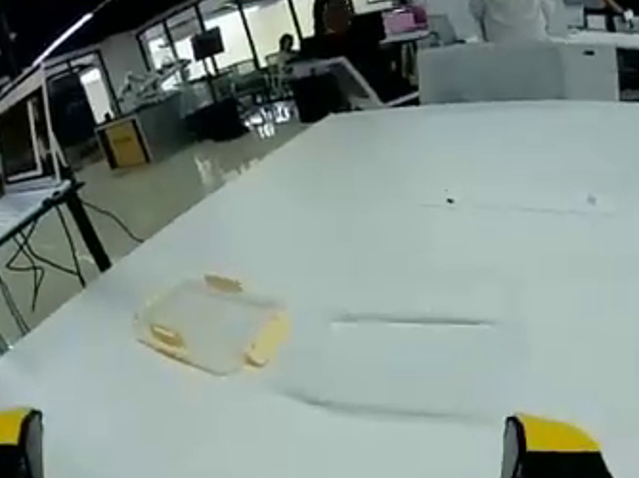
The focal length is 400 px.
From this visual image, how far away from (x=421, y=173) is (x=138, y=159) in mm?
4879

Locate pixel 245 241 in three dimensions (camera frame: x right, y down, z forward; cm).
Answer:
(-11.1, 0.5, 60.0)

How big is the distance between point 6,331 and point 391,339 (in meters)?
2.471

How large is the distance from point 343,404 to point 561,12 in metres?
3.225

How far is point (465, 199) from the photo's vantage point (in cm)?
55.3

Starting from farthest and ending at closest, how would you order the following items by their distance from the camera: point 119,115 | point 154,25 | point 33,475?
point 154,25
point 119,115
point 33,475

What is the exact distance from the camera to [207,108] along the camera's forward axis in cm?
494.5

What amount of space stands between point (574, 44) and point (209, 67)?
14.787 ft

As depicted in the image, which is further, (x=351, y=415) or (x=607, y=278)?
(x=607, y=278)

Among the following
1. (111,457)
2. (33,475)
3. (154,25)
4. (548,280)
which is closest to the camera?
(33,475)

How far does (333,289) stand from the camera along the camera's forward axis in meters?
0.444

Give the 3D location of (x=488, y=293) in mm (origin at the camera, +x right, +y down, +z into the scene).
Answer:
(169, 54, 374)

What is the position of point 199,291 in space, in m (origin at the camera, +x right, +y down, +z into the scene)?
(-0.153, 0.069, 0.499)

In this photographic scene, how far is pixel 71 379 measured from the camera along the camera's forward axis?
0.386m

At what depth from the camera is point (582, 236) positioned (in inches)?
15.95

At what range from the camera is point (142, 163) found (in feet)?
15.738

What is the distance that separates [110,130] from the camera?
471.5 centimetres

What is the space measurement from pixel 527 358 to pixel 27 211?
76.7 cm

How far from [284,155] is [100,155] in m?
5.440

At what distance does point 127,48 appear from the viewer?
16.380 ft

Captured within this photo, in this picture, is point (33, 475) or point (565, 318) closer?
point (33, 475)

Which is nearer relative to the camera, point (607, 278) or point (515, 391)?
point (515, 391)

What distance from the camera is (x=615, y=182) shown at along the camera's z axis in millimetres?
483
